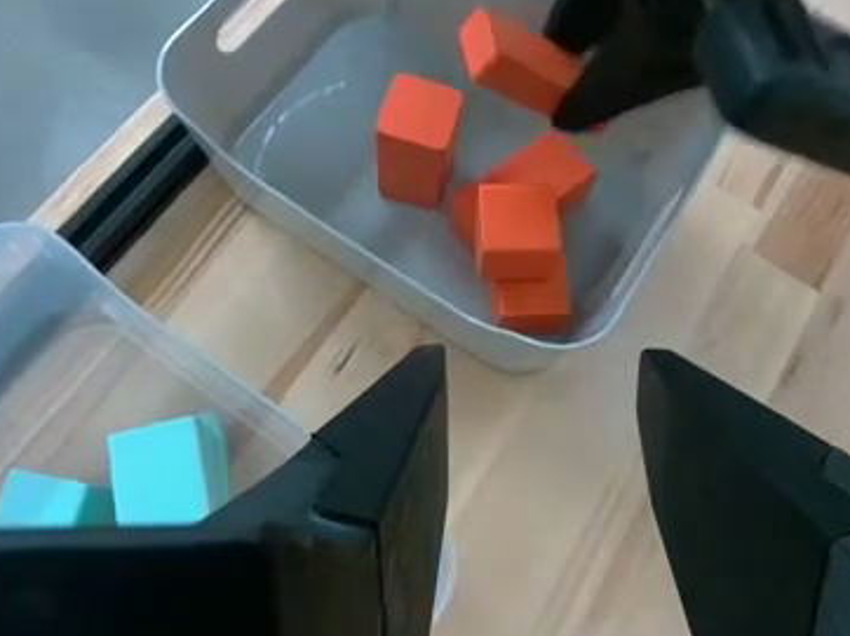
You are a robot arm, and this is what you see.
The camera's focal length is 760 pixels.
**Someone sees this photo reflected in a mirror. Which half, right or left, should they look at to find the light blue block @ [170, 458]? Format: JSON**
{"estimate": "right"}

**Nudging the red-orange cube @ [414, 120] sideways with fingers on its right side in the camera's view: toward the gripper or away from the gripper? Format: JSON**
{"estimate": "away from the gripper"}

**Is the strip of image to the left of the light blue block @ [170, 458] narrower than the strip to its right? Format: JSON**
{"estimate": "yes"}

